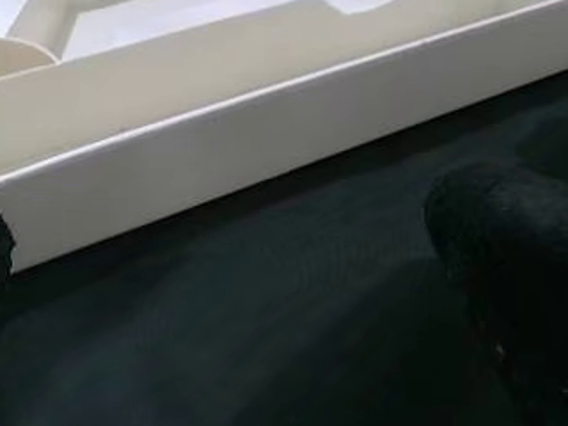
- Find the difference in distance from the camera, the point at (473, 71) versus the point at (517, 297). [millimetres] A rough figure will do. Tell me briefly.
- Depth difference is 150 mm.
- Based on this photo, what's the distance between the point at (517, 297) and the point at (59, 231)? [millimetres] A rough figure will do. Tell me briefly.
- Around 125 mm.
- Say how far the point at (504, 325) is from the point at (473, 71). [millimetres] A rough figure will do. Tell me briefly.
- 163 mm
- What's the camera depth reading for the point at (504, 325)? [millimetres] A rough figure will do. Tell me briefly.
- The depth is 90 mm.
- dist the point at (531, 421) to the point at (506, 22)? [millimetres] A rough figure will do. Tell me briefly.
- I'd say 175 mm.
